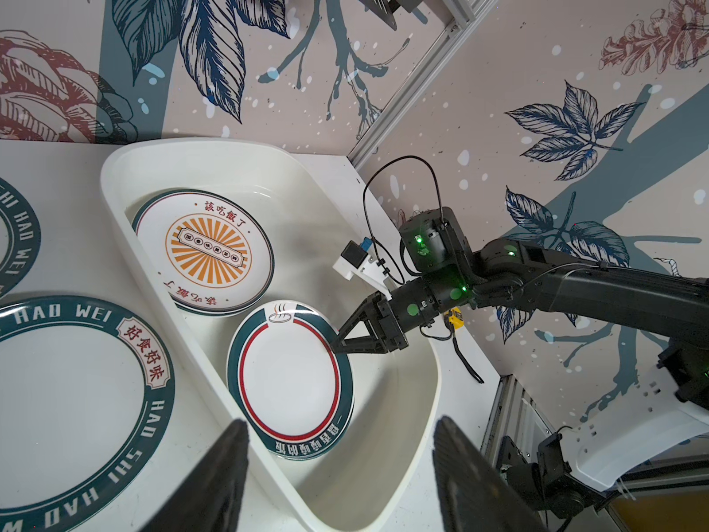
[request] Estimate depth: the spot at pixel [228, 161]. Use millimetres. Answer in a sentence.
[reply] Judging by eye, the spot at pixel [228, 161] is 449 mm from the camera.
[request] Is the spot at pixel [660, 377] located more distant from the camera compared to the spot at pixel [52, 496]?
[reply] Yes
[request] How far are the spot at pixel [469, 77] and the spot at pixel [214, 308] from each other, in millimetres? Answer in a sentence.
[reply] The spot at pixel [214, 308] lies at a distance from the spot at pixel [469, 77] of about 736 mm.
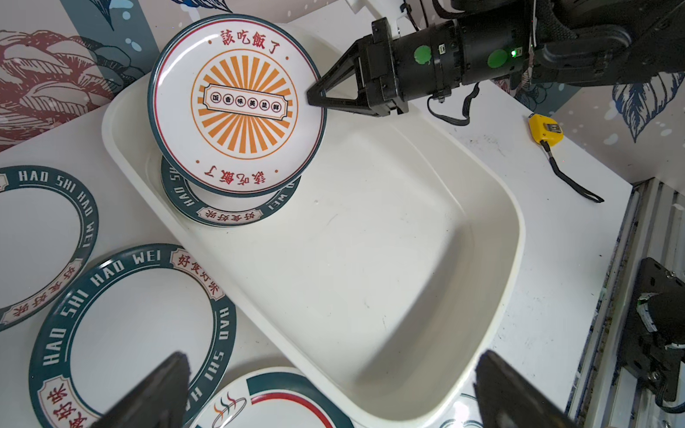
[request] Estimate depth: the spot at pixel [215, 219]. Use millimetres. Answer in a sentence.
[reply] Judging by eye, the spot at pixel [215, 219] is 349 mm from the camera.
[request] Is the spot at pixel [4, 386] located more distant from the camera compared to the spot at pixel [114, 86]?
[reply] No
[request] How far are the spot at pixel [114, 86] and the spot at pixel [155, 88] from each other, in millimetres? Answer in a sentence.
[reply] The spot at pixel [155, 88] lies at a distance from the spot at pixel [114, 86] of about 229 mm.
